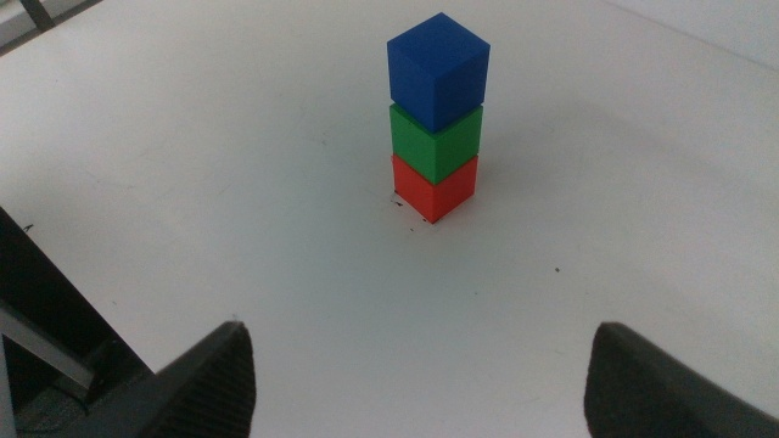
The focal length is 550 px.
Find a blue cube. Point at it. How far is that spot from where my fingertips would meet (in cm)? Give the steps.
Where the fingertips would meet: pixel (420, 364), depth ≈ 11.9 cm
Blue cube: pixel (436, 54), depth ≈ 35.5 cm
Ahead = object depth − fingertip depth = 35.5 − 11.9 = 23.6 cm
Right of the fingertips ≈ 2.3 cm
Down from the fingertips ≈ -13.7 cm
Distance = √(ahead² + right² + down²) = √(23.6² + 2.3² + (-13.7)²) = 27.4 cm
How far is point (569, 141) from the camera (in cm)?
50.7
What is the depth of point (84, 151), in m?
0.536
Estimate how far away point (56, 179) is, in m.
0.519
